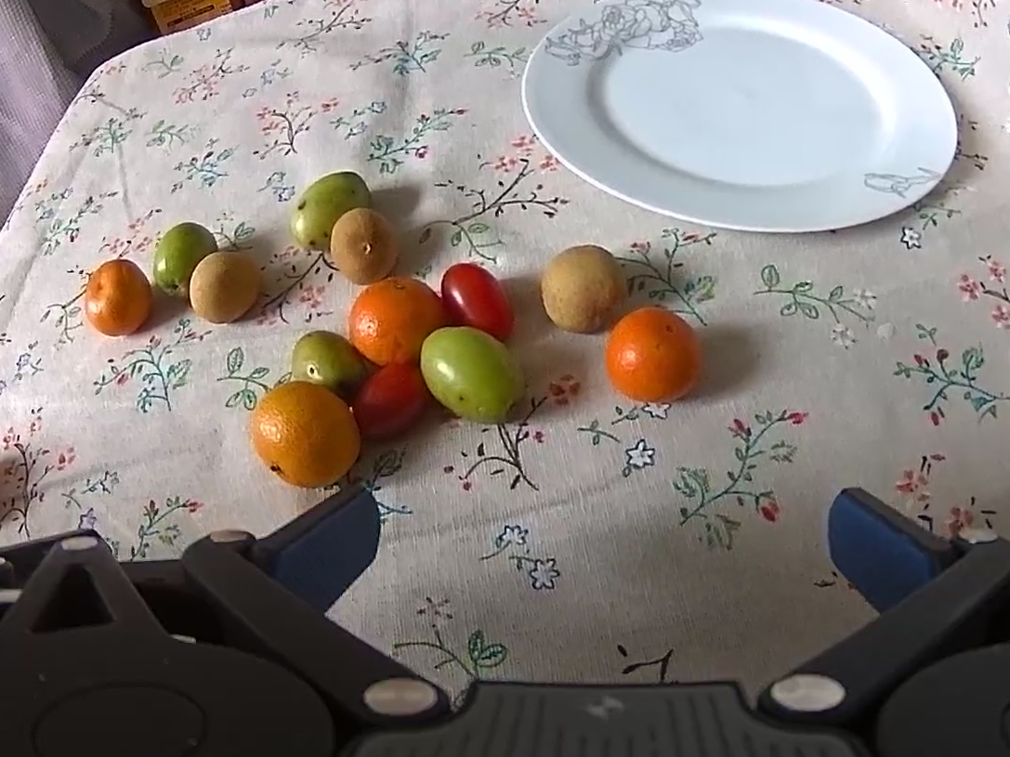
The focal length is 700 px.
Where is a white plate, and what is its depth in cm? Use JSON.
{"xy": [728, 107], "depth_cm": 31.1}
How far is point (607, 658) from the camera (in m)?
0.174
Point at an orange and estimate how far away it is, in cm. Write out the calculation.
Pixel: (650, 345)
Edge pixels: (653, 306), (653, 402)
Apparent size = 402 - 306 = 96 px
Physical size: about 2.9 cm
Distance from the camera = focal length * physical size / apparent size = 700 * 2.9 / 96 = 21.1 cm
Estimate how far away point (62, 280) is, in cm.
27.4
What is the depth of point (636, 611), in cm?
18.2
